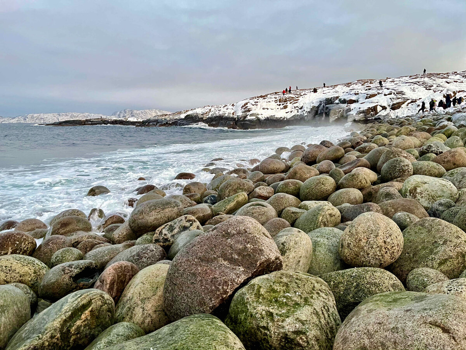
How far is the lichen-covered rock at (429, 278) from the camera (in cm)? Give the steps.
Edge pixels: (407, 289), (443, 273)
Actual size ~ 36.4 cm
Size in the image = sqrt((443 - 407)**2 + (289 - 273)**2) = 39 px
Focal length ~ 290 px
Distance = focal length * actual size / size in the image = 290 * 36.4 / 39 = 270.7 cm
